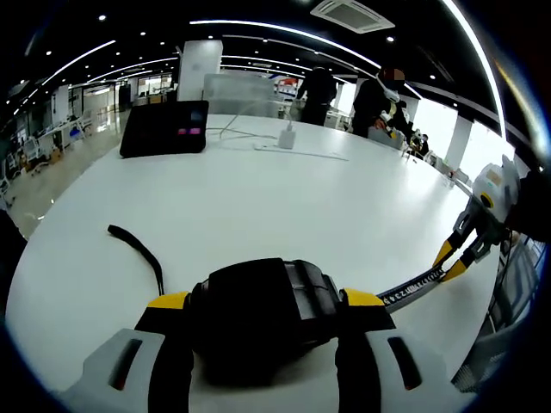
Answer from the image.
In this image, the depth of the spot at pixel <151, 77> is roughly 333.2 cm.
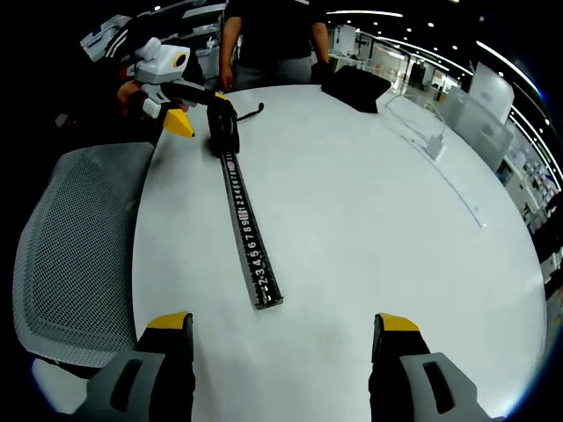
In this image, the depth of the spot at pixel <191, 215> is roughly 21.9 cm.
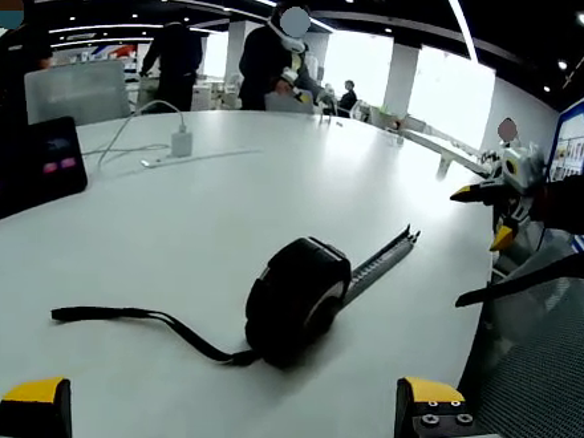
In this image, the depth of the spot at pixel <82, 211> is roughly 32.0 cm.
